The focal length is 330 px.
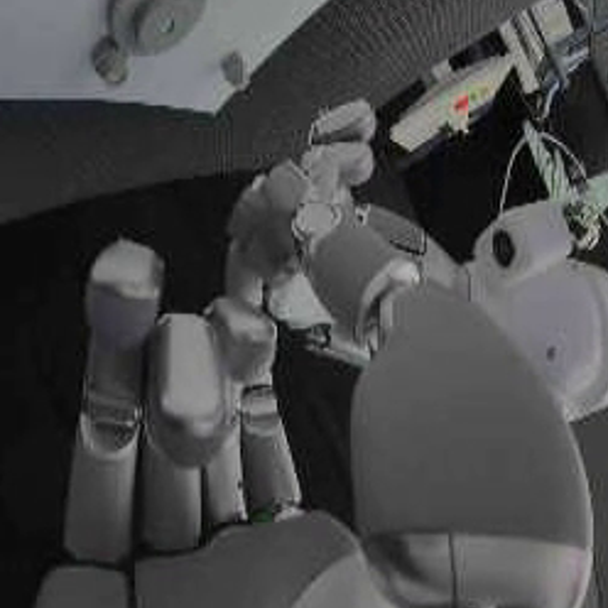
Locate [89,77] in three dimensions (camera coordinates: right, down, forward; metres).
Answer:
(-0.139, -0.120, 0.171)

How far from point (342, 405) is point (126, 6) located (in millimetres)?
953

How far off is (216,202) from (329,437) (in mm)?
615

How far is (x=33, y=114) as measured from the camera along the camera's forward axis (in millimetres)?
164

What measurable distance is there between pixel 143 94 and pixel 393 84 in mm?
459

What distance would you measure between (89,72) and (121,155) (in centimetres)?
12.3

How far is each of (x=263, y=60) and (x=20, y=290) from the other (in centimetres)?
50.6

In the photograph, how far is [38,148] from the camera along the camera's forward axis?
193 millimetres

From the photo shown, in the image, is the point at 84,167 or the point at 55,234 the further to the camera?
the point at 55,234

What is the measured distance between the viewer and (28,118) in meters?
0.164

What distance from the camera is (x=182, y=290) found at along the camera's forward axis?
0.714 metres

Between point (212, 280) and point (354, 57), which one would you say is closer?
point (354, 57)

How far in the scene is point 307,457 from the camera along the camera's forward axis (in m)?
0.817

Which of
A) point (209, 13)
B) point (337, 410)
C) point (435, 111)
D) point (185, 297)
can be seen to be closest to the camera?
point (209, 13)

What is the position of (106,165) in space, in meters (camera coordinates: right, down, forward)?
(-0.193, -0.111, 0.282)

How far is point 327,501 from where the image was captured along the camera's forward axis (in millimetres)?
805

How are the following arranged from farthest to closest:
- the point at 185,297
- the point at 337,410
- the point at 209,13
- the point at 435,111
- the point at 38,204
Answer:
the point at 435,111, the point at 337,410, the point at 185,297, the point at 38,204, the point at 209,13

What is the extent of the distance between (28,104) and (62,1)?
69 millimetres

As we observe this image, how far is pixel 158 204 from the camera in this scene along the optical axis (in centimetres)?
73.6

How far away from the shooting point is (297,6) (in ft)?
0.768

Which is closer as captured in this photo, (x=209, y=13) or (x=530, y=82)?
(x=209, y=13)

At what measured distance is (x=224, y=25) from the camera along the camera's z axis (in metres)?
0.213

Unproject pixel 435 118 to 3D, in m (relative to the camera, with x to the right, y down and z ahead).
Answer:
(0.620, -0.709, 1.418)
